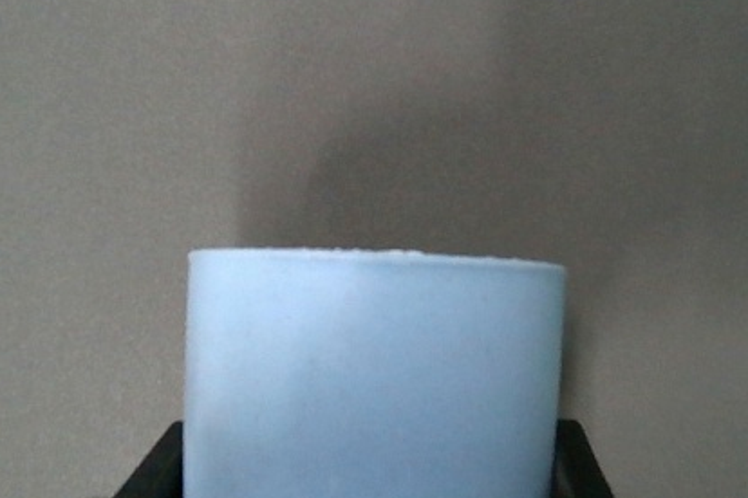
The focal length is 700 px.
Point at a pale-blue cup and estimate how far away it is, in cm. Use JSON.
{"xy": [373, 392], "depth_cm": 10.2}
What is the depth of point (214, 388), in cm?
11.2
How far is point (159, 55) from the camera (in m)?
0.188
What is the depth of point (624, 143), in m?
0.194
